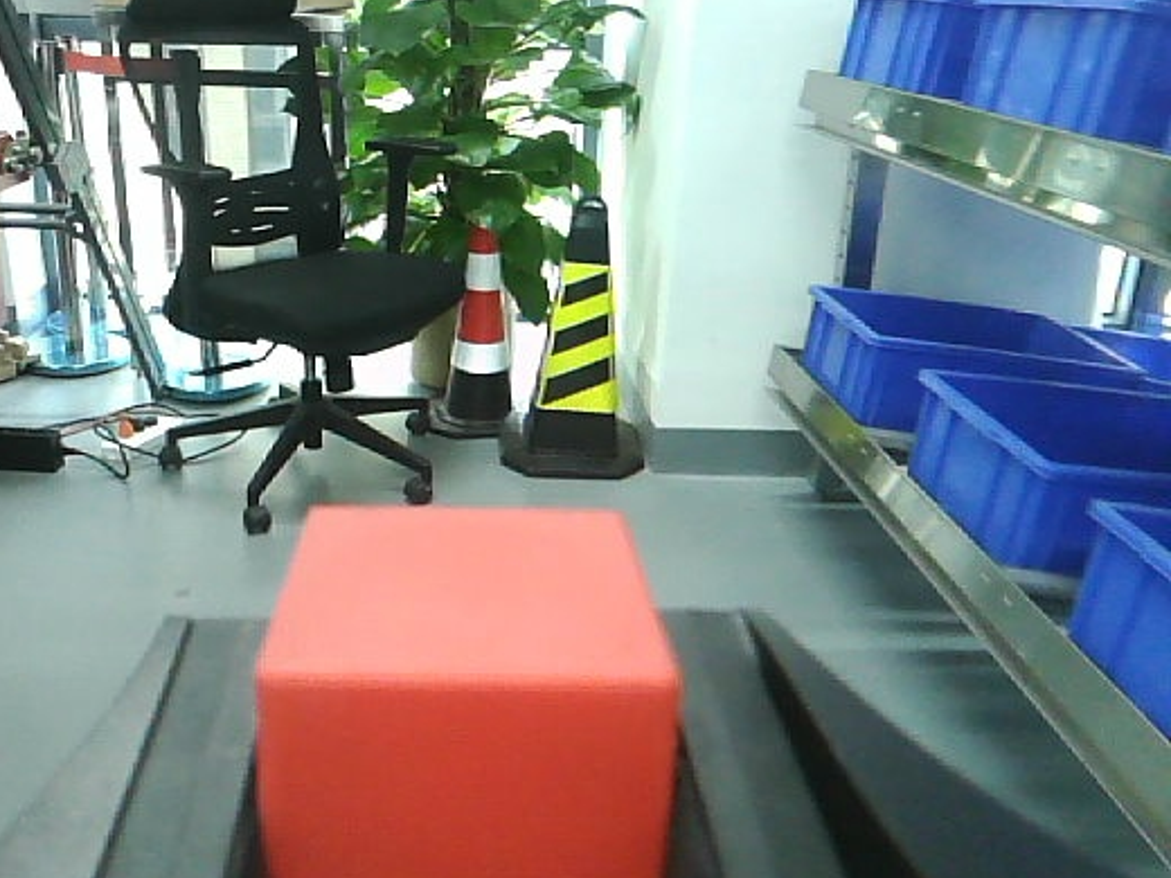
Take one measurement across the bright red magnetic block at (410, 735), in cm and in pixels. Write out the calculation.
Physical size ≈ 3.3 cm
Endpoints: (260, 735), (676, 735)
Apparent size = 676 − 260 = 416 px
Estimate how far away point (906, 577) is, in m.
2.082
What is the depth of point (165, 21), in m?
2.328
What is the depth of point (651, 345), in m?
2.504
